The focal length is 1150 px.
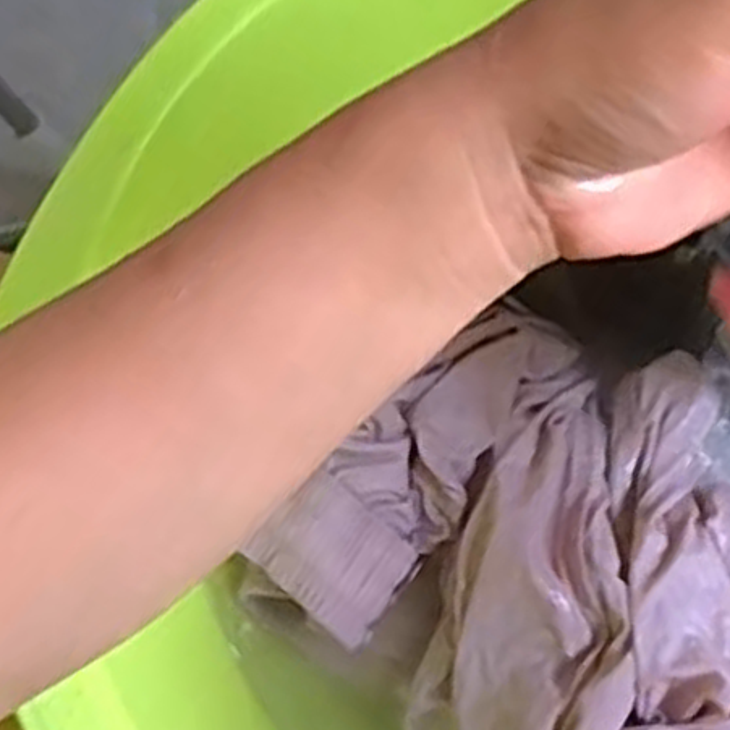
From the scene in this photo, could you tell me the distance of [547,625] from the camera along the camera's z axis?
0.448 m

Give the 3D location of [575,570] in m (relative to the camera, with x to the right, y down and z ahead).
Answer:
(0.085, 0.083, 0.453)

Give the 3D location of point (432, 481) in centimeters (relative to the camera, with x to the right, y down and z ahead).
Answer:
(2.9, 4.9, 47.8)

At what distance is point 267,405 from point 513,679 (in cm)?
24.2

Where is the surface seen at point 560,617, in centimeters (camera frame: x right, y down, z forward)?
(7.8, 10.1, 44.7)

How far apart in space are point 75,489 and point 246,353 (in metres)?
0.050

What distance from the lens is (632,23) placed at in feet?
0.683

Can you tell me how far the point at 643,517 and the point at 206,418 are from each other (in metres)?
0.265

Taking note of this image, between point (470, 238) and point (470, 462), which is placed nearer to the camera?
point (470, 238)

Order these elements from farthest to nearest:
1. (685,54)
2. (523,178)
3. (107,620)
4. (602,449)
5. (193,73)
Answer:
1. (602,449)
2. (193,73)
3. (107,620)
4. (523,178)
5. (685,54)

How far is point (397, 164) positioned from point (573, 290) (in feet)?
0.899

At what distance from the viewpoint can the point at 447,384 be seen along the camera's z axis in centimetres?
47.8

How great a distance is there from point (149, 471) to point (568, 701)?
248mm

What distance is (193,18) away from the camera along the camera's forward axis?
0.439 m

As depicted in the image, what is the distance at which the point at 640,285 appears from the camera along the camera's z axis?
0.494m

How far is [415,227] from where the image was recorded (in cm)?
23.9

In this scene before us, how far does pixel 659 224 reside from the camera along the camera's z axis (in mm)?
250

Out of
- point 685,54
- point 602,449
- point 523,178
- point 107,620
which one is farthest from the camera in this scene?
point 602,449

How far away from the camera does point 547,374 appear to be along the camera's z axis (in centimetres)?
49.8

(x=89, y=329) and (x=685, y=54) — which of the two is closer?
(x=685, y=54)

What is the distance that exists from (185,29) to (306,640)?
251mm

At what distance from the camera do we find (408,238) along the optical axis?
0.790ft

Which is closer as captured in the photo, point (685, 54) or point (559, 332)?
point (685, 54)
